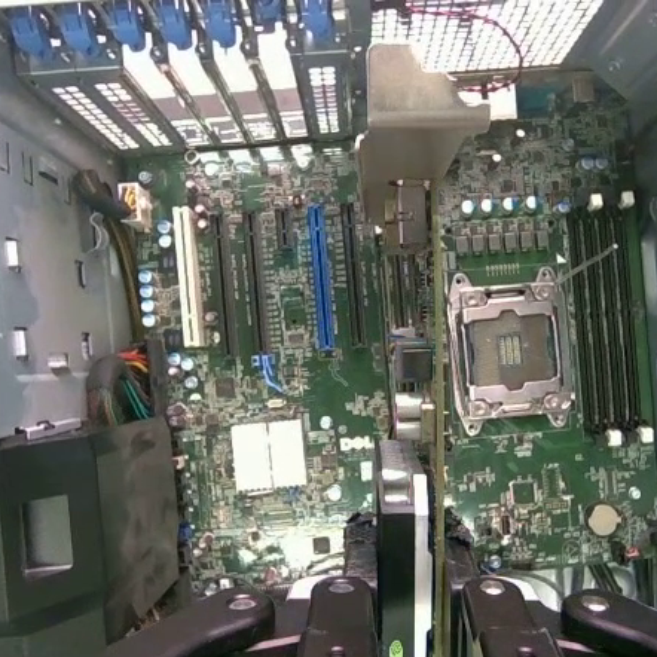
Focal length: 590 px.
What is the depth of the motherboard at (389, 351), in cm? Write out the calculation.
True size: about 30.4 cm
Opposite edges: (169, 374), (644, 325)
Size in pixels = sqrt((644 - 169)^2 + (374 - 325)^2) = 478 px
Distance from the camera = focal length * true size / size in pixels = 590 * 30.4 / 478 = 37.5 cm
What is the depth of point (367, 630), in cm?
9.3
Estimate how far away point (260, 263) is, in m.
0.370
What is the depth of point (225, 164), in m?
0.370
